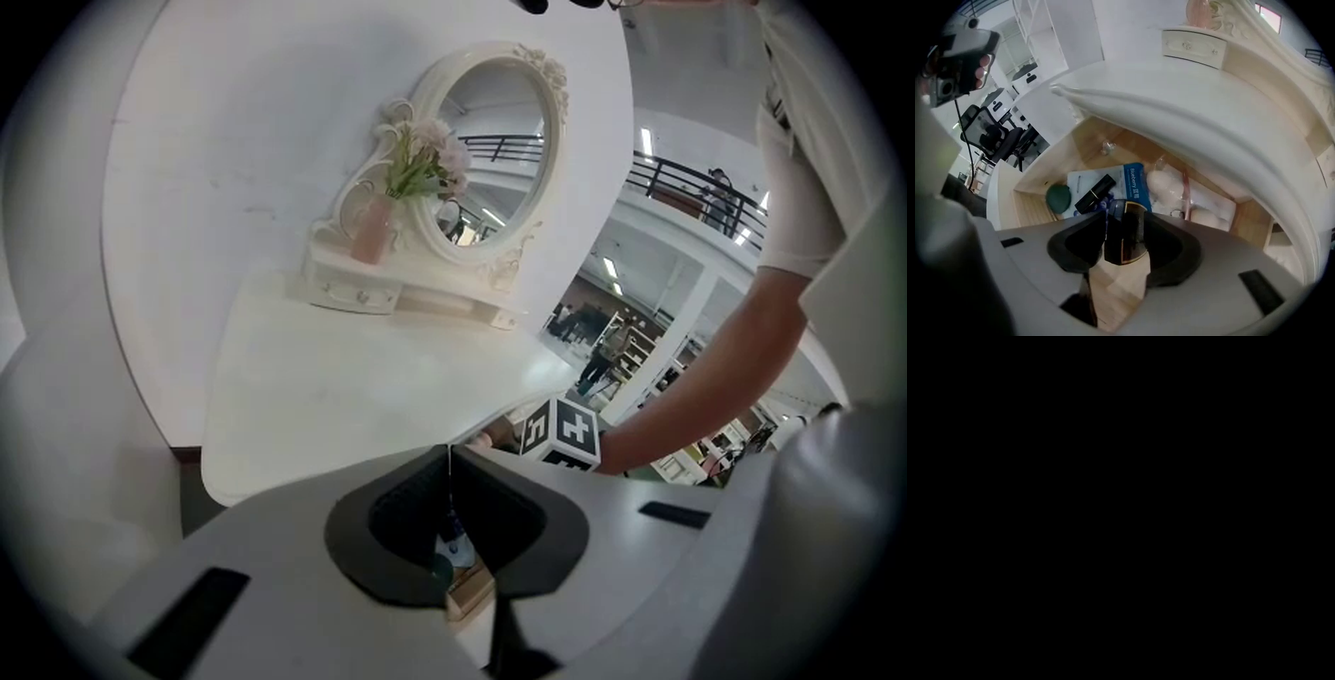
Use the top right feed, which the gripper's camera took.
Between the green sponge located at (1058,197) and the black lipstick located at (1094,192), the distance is 7.3 centimeters.
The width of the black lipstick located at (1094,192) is 2.4 centimeters.
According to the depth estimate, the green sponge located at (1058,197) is 15.2 centimeters from the camera.
